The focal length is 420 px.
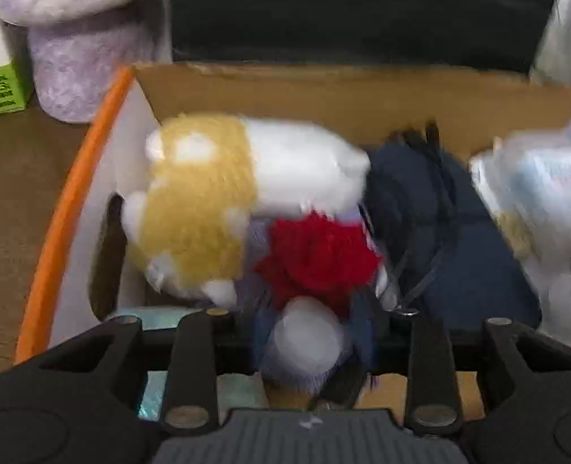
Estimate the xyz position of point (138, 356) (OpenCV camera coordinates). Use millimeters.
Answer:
(-34, 29, 90)

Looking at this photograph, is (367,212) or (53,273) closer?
(53,273)

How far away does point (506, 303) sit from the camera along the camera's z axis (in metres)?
0.182

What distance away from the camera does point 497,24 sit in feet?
0.733

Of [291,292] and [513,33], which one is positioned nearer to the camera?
[291,292]

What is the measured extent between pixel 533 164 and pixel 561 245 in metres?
0.053

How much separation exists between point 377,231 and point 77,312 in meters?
0.150

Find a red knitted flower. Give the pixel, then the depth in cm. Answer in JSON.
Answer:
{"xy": [317, 258], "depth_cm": 18.7}

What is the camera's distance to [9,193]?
9.86 inches

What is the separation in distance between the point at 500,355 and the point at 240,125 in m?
0.171

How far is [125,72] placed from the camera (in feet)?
0.706

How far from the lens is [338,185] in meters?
0.209

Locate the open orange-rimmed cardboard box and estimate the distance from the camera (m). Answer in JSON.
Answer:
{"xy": [51, 258], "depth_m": 0.137}

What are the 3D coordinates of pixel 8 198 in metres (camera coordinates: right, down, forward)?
(-0.194, -0.018, 0.248)

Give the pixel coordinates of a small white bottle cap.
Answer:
[306, 340]

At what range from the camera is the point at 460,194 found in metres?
0.221

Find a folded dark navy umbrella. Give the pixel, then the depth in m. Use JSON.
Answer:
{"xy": [436, 230], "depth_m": 0.203}

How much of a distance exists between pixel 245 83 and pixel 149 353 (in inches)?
7.10

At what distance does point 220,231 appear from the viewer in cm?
18.1

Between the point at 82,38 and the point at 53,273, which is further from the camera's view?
the point at 82,38

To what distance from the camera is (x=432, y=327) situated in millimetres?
94
